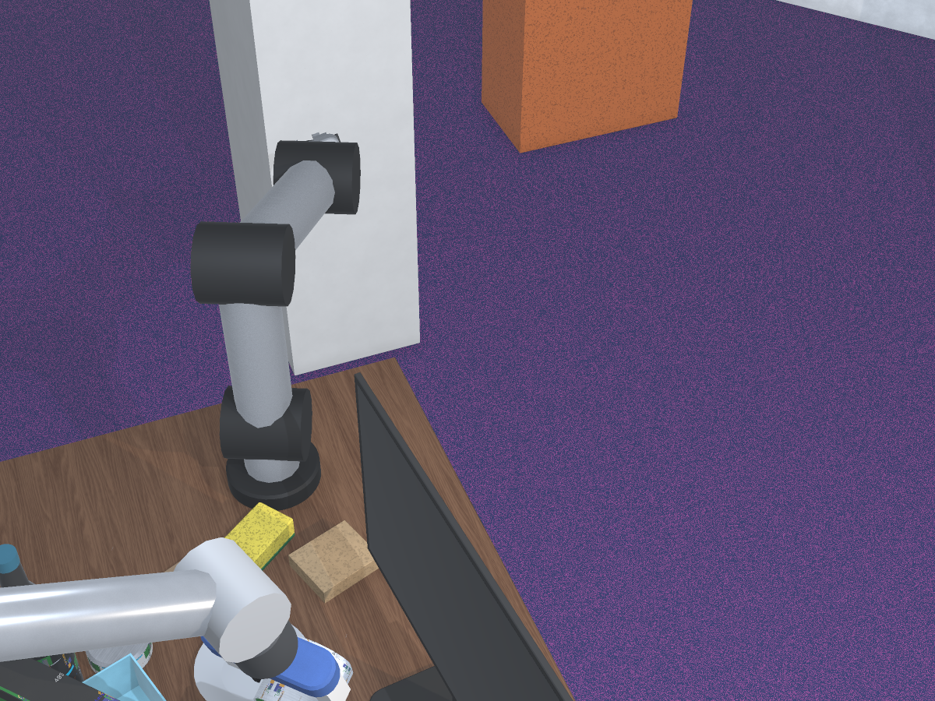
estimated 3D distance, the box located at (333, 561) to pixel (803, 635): 1.16 m
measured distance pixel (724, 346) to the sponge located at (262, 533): 1.65 m
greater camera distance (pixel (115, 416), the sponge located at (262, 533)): pixel (115, 416)
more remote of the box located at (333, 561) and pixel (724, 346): pixel (724, 346)
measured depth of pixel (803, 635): 2.58 m
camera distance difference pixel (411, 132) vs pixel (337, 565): 0.95 m
